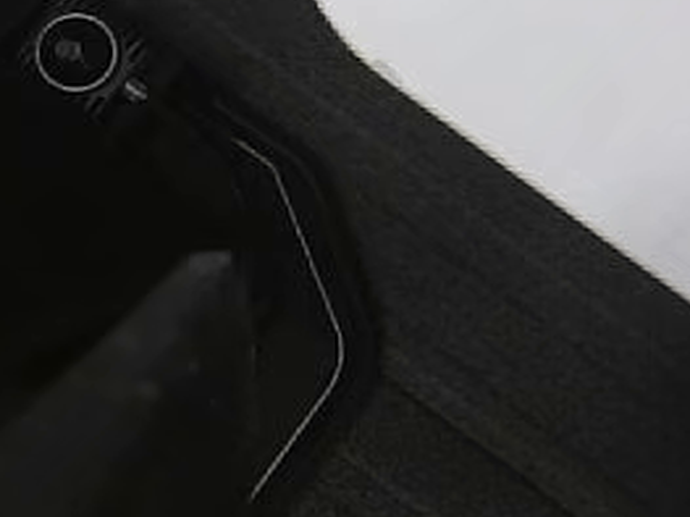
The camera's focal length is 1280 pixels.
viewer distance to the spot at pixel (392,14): 271 mm.
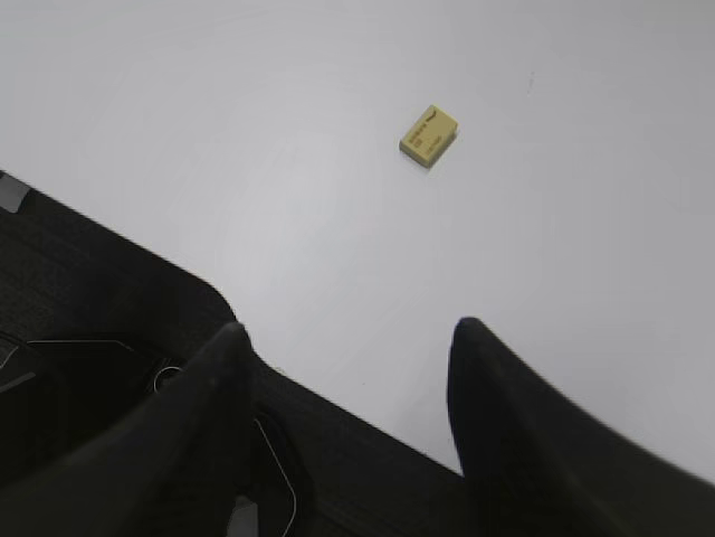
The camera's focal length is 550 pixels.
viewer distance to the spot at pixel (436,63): 357 mm.
